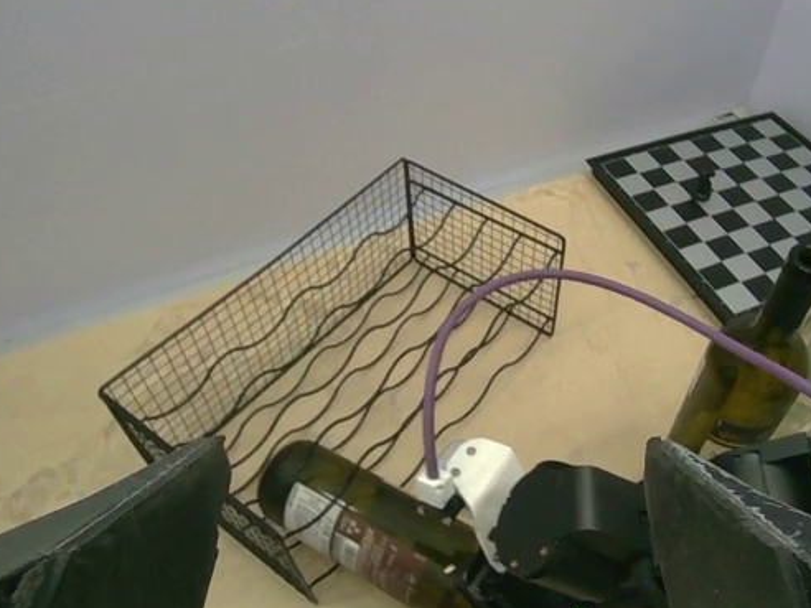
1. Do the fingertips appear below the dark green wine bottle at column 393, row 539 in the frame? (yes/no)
no
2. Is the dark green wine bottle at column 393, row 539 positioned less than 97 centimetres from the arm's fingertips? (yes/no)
yes
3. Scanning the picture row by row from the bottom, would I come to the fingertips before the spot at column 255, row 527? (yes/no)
no
